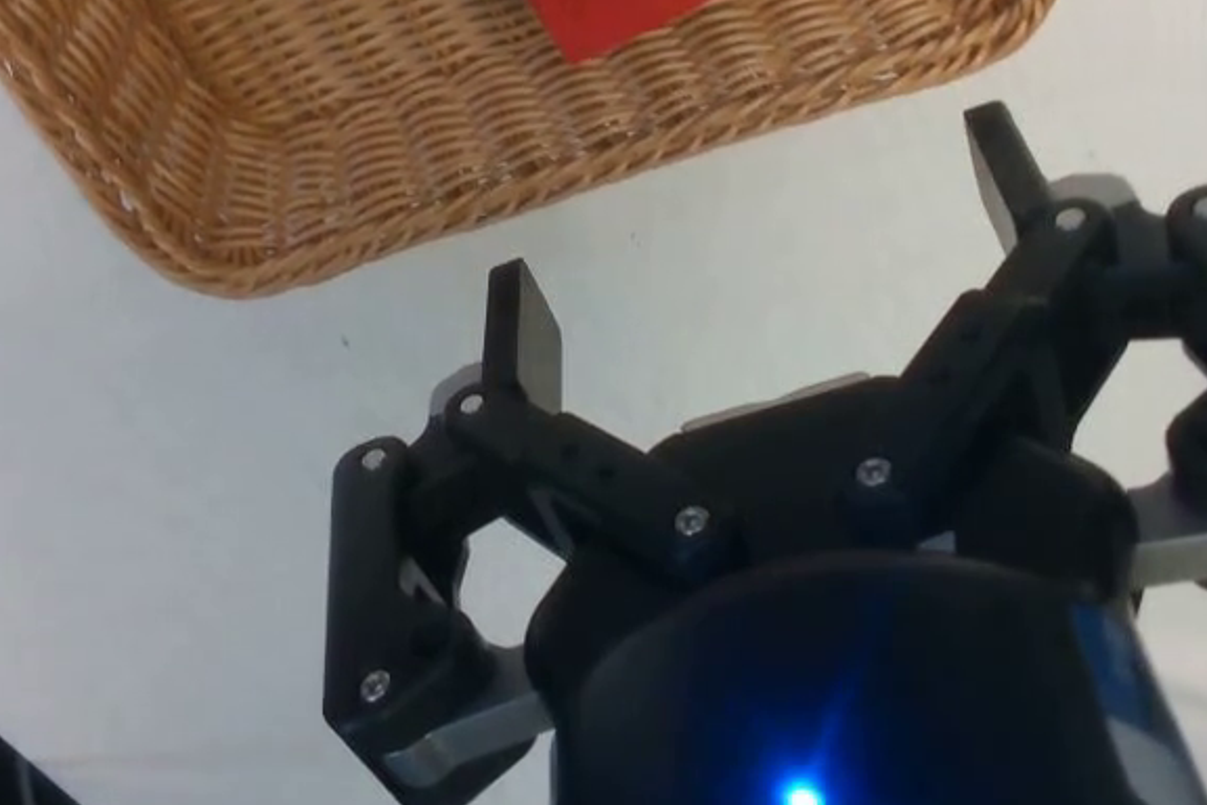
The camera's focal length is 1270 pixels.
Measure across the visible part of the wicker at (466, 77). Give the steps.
Real size ≈ 27.2 cm
Endpoints: (7, 77), (948, 77)
Size in the image = 948 - 7 = 941 px
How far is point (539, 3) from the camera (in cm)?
35.9
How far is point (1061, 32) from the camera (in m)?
0.452
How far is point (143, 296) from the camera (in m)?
0.495
